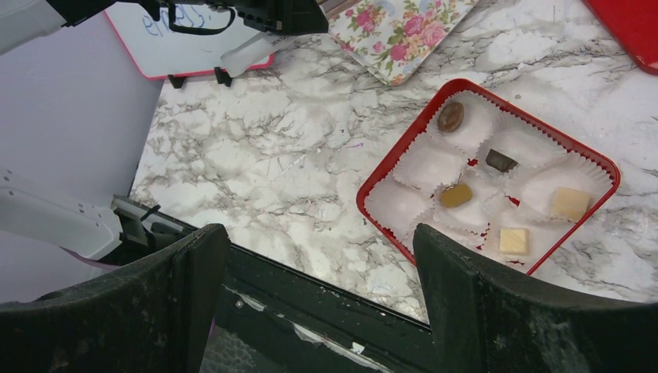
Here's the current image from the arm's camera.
The left/right displacement of the floral tray at x=389, y=31 relative to the tool tip is 9.0 cm to the right.
In the gripper's forward direction, the gap from the tips to the floral tray at x=389, y=31 measures 39.5 cm.
Seen from the camera, the red box at x=455, y=85 lies at a depth of 36.8 cm.
Laterally, the red box at x=455, y=85 lies away from the gripper tips by 14.3 cm to the right.
